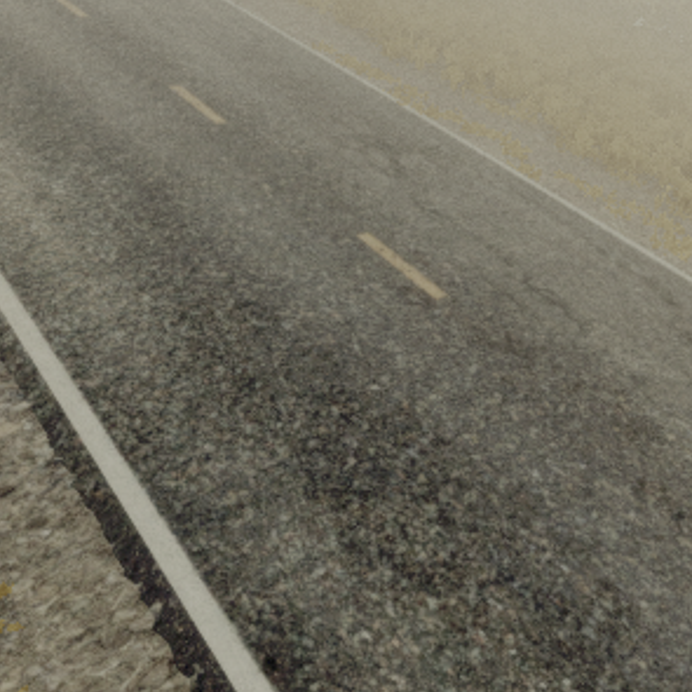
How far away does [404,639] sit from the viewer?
4.99 m

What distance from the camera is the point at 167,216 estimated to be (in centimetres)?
899

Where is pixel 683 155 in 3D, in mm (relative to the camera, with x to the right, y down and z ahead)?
(6437, -3638, 13189)

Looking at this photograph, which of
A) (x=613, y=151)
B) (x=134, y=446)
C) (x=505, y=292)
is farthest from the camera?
(x=613, y=151)

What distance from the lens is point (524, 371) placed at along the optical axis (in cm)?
721

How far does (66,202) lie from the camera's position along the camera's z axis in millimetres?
9069

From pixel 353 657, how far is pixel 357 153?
25.5 ft

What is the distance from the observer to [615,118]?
1470 centimetres

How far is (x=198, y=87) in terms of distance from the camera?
12.3m

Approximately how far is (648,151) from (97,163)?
9.48 meters

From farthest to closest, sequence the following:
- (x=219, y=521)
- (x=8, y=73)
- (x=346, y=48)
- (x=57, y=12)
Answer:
(x=346, y=48) > (x=57, y=12) > (x=8, y=73) > (x=219, y=521)

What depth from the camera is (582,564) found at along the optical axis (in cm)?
544

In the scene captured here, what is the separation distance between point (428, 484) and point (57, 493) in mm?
2677

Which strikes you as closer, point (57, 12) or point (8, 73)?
point (8, 73)

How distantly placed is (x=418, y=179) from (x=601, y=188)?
316cm

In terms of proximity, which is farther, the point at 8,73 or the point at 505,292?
the point at 8,73

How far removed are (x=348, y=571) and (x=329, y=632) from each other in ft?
1.50

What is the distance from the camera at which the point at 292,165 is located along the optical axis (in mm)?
10416

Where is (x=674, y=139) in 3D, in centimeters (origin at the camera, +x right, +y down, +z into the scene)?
(704, -445, 1485)

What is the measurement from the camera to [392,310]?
25.8 ft

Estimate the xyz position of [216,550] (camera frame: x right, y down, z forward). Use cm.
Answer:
(-82, 138, 553)

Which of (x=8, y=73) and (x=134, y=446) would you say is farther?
(x=8, y=73)

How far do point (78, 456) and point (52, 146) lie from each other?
17.6ft
